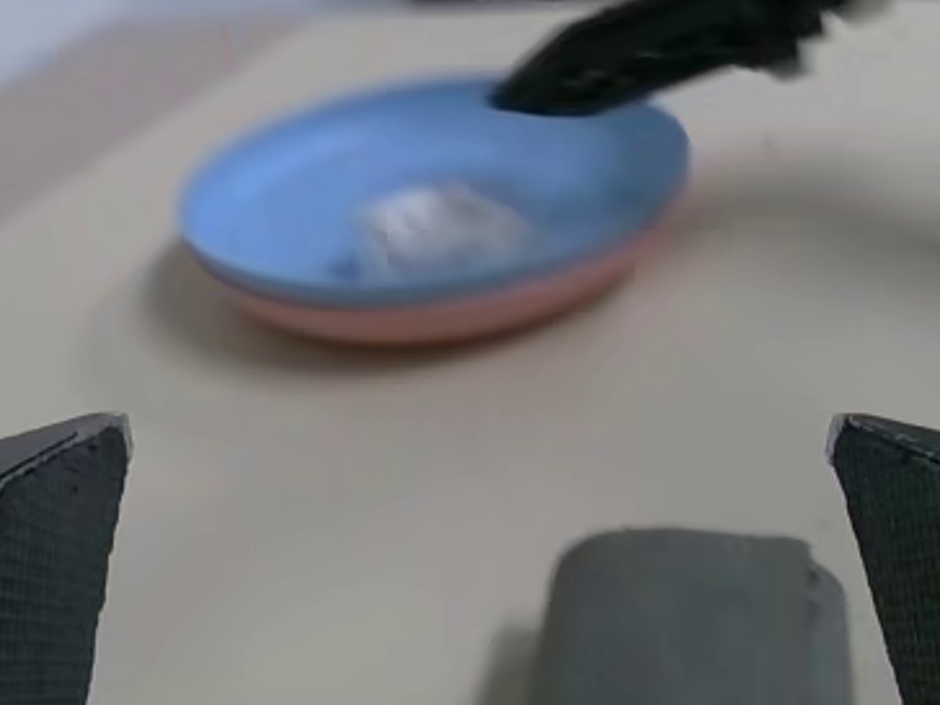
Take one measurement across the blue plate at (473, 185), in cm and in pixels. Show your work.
Real span ≈ 19.3 cm
Edge pixels: (181, 225), (688, 157)
Span in pixels = sqrt((688 - 181)^2 + (225 - 157)^2) = 512 px
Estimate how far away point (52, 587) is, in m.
0.082
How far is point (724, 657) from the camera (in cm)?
20.1
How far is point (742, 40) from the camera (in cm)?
30.8
